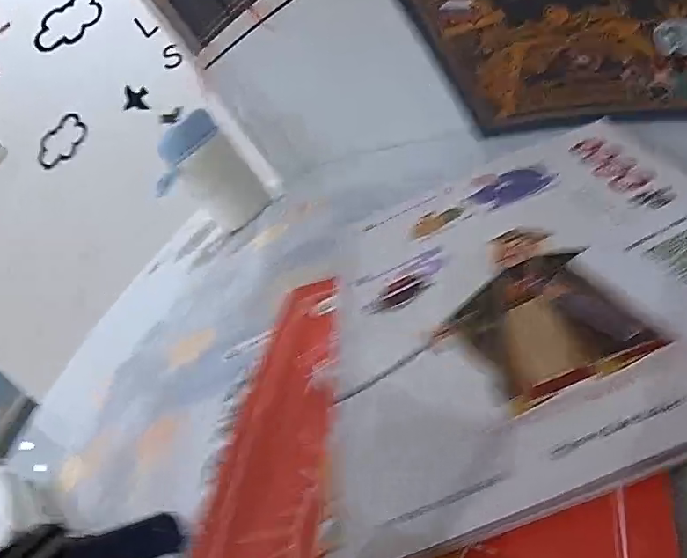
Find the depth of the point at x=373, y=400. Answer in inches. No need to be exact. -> I'd say 7 inches.
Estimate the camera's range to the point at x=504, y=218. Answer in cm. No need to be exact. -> Estimated at 24 centimeters.
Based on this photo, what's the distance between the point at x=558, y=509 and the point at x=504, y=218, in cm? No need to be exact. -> I get 15 centimeters.
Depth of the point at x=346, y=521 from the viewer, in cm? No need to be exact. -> Estimated at 15 centimeters.
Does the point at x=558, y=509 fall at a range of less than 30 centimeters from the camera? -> Yes
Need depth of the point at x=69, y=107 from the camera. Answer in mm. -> Roughly 1483 millimeters.
